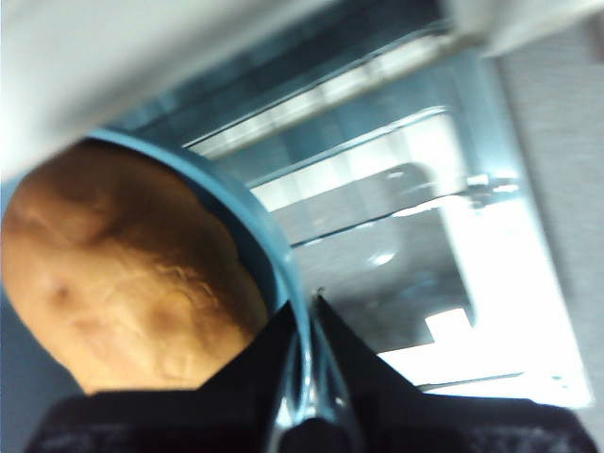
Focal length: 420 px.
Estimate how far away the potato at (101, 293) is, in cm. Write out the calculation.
Real size ≈ 5.5 cm
Edge pixels: (44, 347), (200, 203)
Size in the image = √((200 − 44)² + (347 − 203)²) = 212 px
Depth = focal length × real size ÷ size in the image = 420 × 5.5 ÷ 212 = 10.9 cm
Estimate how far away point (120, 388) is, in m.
0.11
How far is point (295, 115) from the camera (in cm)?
21.7
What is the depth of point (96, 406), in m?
0.06
